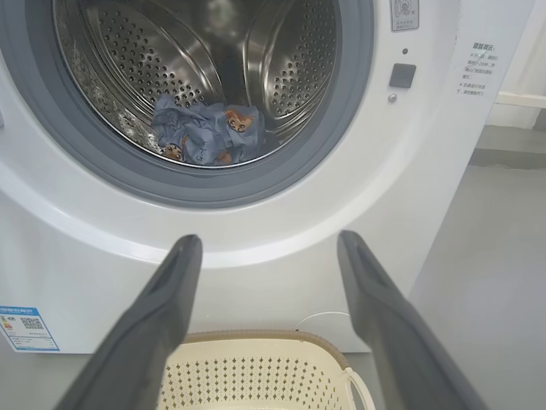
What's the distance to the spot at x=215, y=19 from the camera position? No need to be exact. Approximately 54 centimetres.
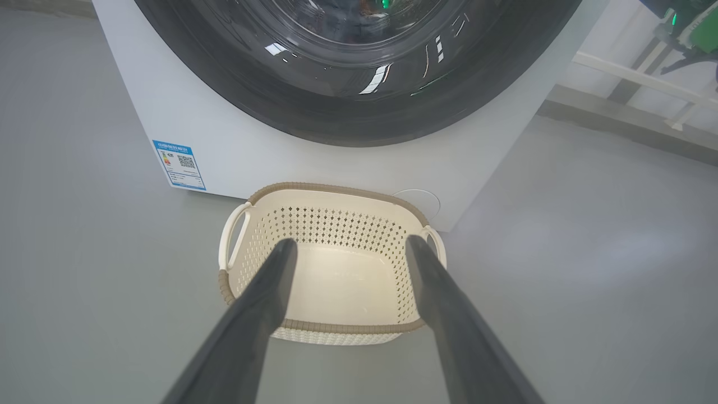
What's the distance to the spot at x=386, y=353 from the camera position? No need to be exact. Approximately 41 centimetres.
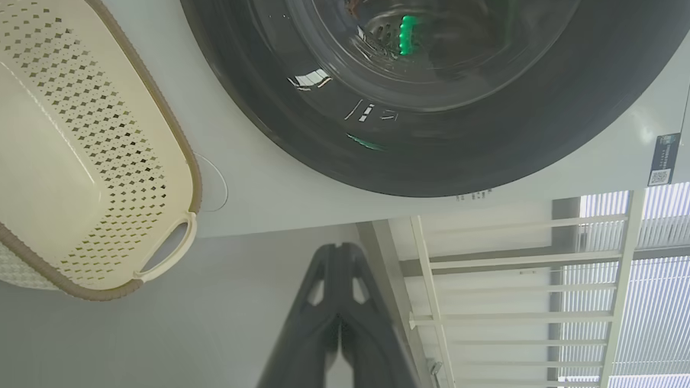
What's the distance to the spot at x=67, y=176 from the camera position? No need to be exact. Approximately 45 centimetres.
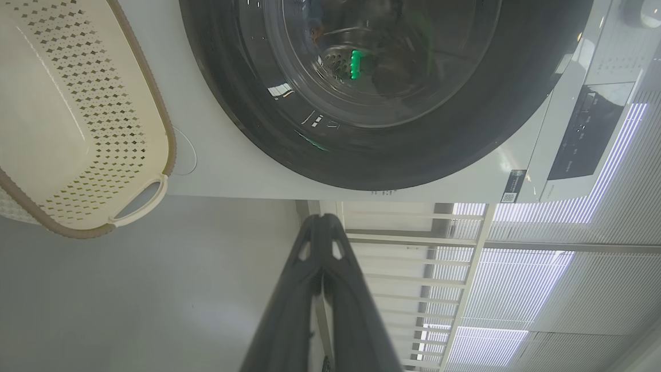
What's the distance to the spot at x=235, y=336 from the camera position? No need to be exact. Approximately 90 centimetres.
